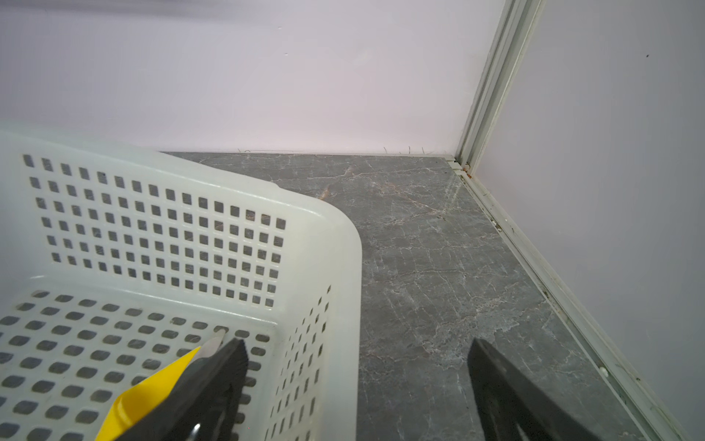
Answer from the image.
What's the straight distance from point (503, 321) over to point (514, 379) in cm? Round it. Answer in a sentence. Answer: It's about 18 centimeters.
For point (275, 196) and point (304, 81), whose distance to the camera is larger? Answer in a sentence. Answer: Point (304, 81) is further away.
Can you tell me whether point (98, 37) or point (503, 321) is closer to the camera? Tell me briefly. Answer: Point (503, 321), I think.
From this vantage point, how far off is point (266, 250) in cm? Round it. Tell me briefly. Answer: About 18 centimeters.
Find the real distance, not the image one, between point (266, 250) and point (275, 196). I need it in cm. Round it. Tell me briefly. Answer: About 4 centimeters apart.
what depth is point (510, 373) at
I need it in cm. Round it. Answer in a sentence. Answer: It's about 7 centimeters away.
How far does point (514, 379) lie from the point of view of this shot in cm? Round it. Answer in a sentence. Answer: I'd estimate 7 centimeters.
